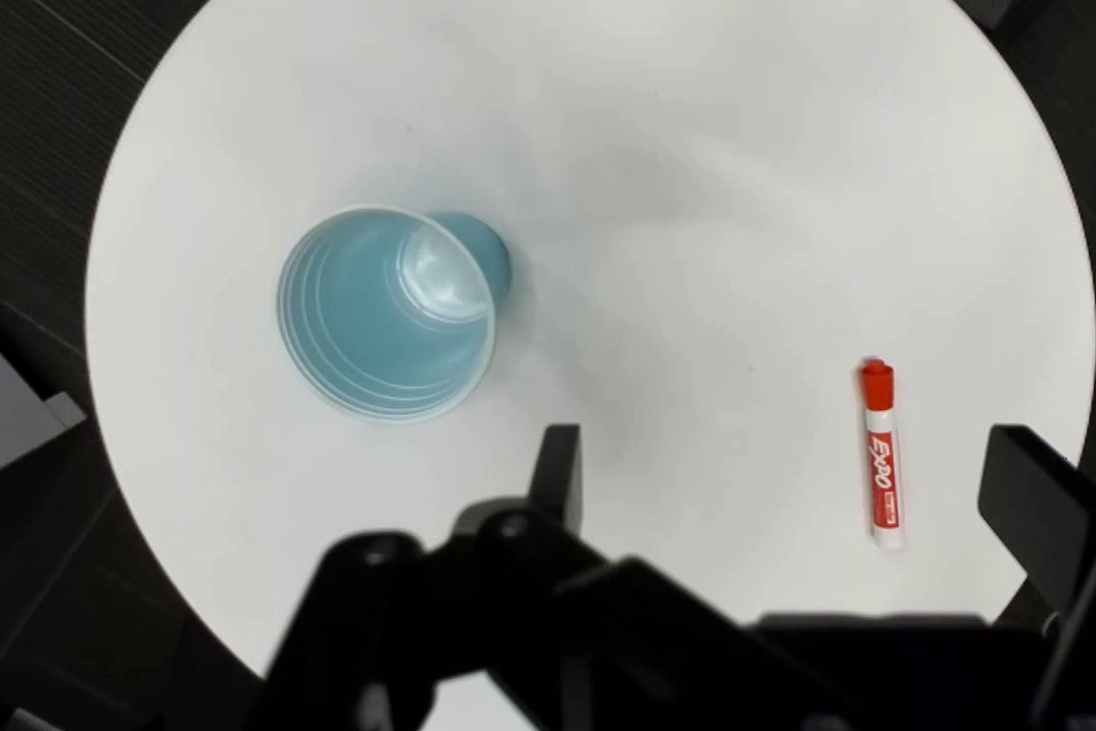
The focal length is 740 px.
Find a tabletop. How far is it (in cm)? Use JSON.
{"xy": [686, 162], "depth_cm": 40.4}
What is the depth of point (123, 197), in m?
0.416
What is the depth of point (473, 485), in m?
0.468
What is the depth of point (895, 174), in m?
0.405
